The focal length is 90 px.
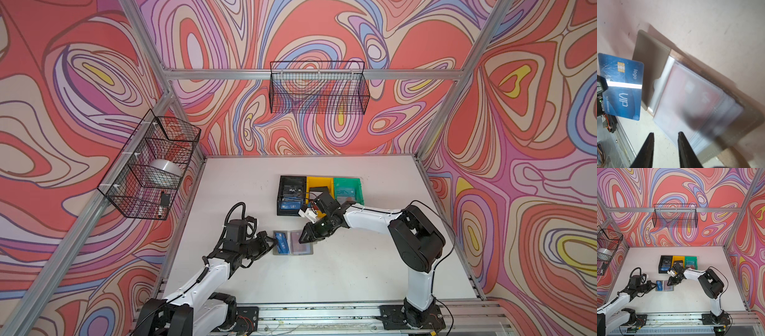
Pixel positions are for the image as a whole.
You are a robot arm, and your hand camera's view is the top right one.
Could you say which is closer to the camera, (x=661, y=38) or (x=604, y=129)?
(x=661, y=38)

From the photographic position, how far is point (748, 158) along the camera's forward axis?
9.2 cm

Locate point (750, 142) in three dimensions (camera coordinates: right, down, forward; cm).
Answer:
(5.7, 4.6, 8.9)

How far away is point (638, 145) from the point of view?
0.698 ft

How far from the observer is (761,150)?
0.09 metres

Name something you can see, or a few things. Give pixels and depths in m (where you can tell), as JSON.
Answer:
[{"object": "small grey leather-like card holder", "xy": [649, 65]}, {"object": "reddish card", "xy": [697, 94], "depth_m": 0.096}]

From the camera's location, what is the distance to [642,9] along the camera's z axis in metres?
0.13

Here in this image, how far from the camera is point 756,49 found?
7.6 cm

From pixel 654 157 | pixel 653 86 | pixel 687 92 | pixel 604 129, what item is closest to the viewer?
pixel 687 92

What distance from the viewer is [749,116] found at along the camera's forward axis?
82mm

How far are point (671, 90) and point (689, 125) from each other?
0.136ft

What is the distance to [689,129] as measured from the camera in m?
0.11

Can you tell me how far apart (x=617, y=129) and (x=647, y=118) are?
0.20 metres

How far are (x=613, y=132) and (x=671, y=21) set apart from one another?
372 mm

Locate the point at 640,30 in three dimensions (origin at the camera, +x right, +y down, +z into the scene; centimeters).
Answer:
(-5.8, -7.2, 12.8)

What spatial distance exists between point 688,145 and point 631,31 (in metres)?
0.18

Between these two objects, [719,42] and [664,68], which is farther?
[664,68]

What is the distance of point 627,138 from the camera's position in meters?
0.25
